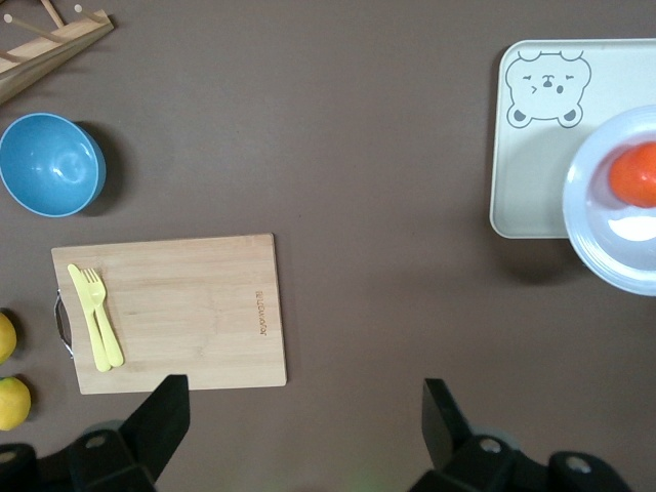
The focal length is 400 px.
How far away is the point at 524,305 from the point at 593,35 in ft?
1.262

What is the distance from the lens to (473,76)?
21.36 inches

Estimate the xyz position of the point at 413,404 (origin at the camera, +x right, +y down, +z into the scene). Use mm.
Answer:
(132, 246, 634)

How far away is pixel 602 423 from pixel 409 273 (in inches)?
15.85

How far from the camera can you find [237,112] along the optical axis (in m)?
0.557

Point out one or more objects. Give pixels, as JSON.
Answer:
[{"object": "plate", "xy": [604, 257]}]

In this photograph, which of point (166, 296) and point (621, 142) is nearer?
point (621, 142)

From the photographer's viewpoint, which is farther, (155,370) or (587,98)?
(155,370)

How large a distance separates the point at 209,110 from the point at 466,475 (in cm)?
56.5

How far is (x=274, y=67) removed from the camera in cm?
54.5

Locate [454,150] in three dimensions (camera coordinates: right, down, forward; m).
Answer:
(0.175, -0.142, 0.561)

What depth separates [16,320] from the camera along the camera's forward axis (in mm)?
618

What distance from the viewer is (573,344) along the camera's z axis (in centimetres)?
60.9

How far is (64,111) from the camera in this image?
1.840 ft

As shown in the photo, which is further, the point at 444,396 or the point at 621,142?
the point at 621,142

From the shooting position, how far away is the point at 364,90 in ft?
1.800

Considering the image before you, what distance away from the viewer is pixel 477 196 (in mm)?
573

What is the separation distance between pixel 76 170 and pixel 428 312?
1.823 feet
